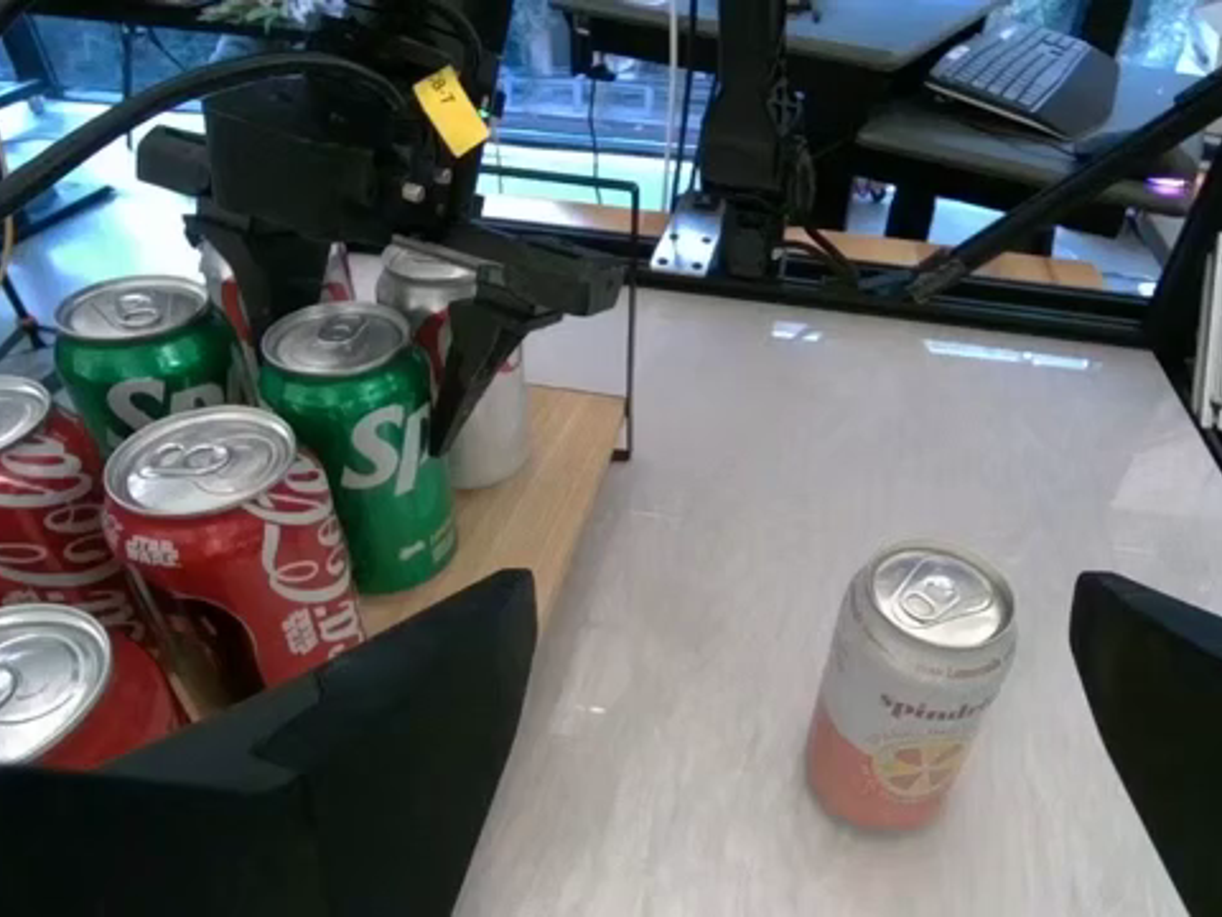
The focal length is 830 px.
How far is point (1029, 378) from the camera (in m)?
0.644
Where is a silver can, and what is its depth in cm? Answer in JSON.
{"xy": [426, 281], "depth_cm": 31.9}
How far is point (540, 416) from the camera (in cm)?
48.2
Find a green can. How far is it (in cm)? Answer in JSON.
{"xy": [347, 370], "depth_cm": 29.7}
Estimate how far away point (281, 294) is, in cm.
32.1
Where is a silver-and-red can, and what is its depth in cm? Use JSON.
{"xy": [222, 523], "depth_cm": 24.0}
